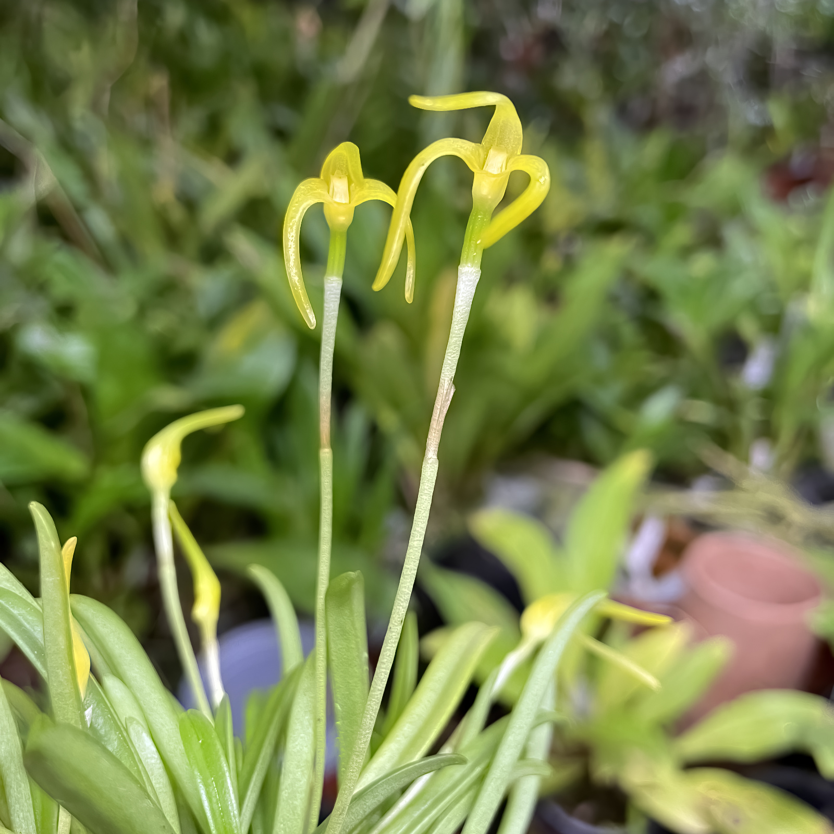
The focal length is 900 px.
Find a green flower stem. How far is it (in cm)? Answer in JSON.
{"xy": [325, 506], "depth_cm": 15.1}
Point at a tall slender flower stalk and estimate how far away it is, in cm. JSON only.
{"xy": [339, 217], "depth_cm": 13.9}
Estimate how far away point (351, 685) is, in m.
0.17
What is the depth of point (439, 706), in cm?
19.0
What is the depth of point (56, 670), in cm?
14.4
